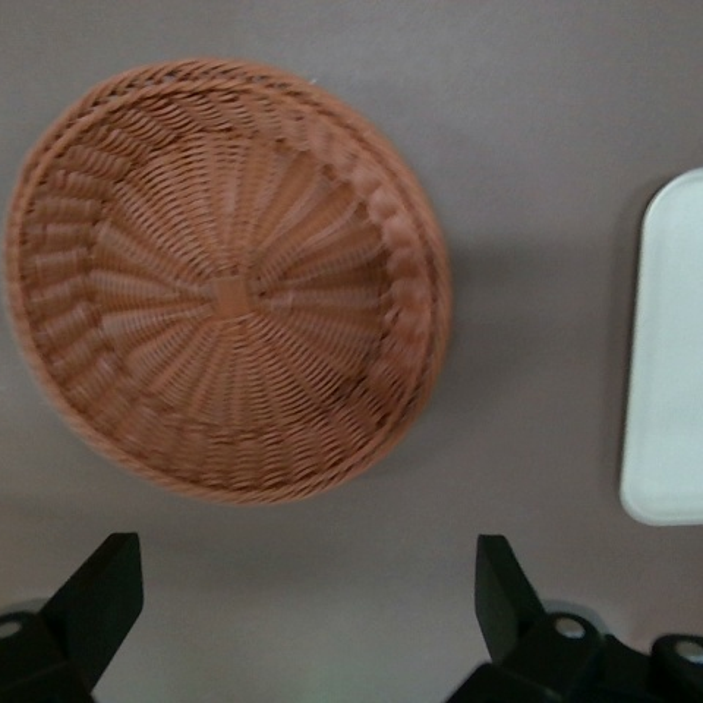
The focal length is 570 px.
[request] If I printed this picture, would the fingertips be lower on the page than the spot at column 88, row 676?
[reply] No.
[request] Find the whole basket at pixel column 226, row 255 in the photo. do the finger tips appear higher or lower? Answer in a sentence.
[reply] In the photo, the finger tips appear lower than the whole basket at pixel column 226, row 255.
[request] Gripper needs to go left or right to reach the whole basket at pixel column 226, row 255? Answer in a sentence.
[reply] The side of the gripper that the whole basket at pixel column 226, row 255 is on is the left.
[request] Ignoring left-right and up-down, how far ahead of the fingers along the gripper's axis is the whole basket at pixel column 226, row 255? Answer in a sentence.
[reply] Measured along the approach axis, the fingertips are short of the whole basket at pixel column 226, row 255 by 248 mm.
